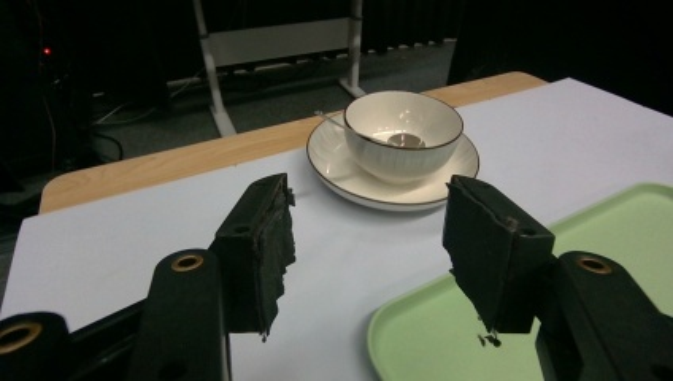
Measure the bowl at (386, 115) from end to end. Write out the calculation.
Real size ≈ 10.8 cm
Edge pixels: (346, 137), (457, 137)
Size in pixels = 457 - 346 = 111 px
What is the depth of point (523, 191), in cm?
36.9
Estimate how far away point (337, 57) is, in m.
2.348
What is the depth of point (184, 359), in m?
0.049
